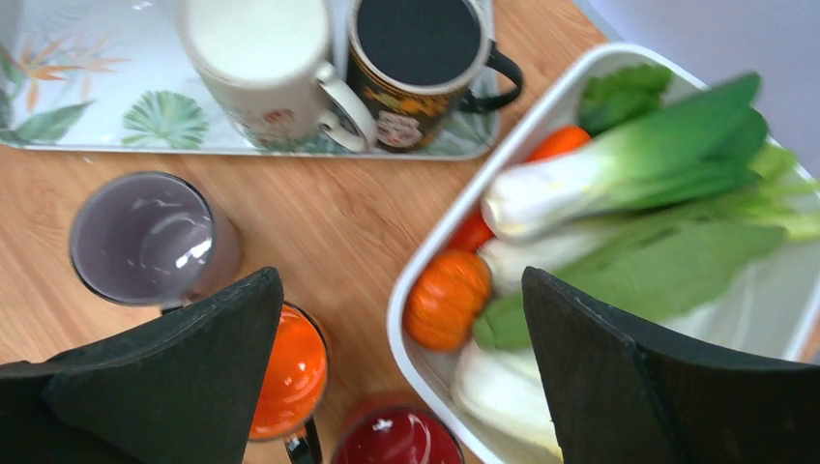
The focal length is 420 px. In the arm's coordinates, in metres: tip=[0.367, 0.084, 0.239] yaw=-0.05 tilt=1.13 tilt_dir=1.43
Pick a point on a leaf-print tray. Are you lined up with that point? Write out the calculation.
Leaf-print tray: at (103, 92)
Going straight down, the gripper lands at: (354, 310)
Error right in the picture ~ -0.228 m
Error up in the picture ~ 0.188 m
Picture right, in the arm's axes = (cos(yaw), sin(yaw)) = (cos(-0.05), sin(-0.05)) = (0.999, -0.050)
Picture up, in the arm's axes = (-sin(yaw), cos(yaw)) = (0.050, 0.999)
Move = error right * picture right + error up * picture up = -0.228 * (0.999, -0.050) + 0.188 * (0.050, 0.999) = (-0.218, 0.199) m
New position = tip + move = (0.367, 0.084) + (-0.218, 0.199) = (0.149, 0.283) m
Distance to move = sqrt((-0.218)**2 + 0.199**2) = 0.295 m
Lined up (within 0.02 m)? 0.295 >= 0.02, so no
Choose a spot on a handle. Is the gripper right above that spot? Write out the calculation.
Handle: at (366, 137)
Going straight down, the gripper lands at: (354, 310)
Error right in the picture ~ 0.001 m
Error up in the picture ~ 0.125 m
Picture right, in the arm's axes = (cos(yaw), sin(yaw)) = (cos(-0.05), sin(-0.05)) = (0.999, -0.050)
Picture up, in the arm's axes = (-sin(yaw), cos(yaw)) = (0.050, 0.999)
Move = error right * picture right + error up * picture up = 0.001 * (0.999, -0.050) + 0.125 * (0.050, 0.999) = (0.007, 0.125) m
New position = tip + move = (0.367, 0.084) + (0.007, 0.125) = (0.374, 0.209) m
Distance to move = sqrt(0.007**2 + 0.125**2) = 0.125 m
Lined up (within 0.02 m)? 0.125 >= 0.02, so no
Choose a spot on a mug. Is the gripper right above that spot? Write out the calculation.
Mug: at (423, 47)
Going straight down, the gripper lands at: (354, 310)
Error right in the picture ~ 0.035 m
Error up in the picture ~ 0.173 m
Picture right, in the arm's axes = (cos(yaw), sin(yaw)) = (cos(-0.05), sin(-0.05)) = (0.999, -0.050)
Picture up, in the arm's axes = (-sin(yaw), cos(yaw)) = (0.050, 0.999)
Move = error right * picture right + error up * picture up = 0.035 * (0.999, -0.050) + 0.173 * (0.050, 0.999) = (0.044, 0.171) m
New position = tip + move = (0.367, 0.084) + (0.044, 0.171) = (0.411, 0.255) m
Distance to move = sqrt(0.044**2 + 0.171**2) = 0.177 m
Lined up (within 0.02 m)? 0.177 >= 0.02, so no
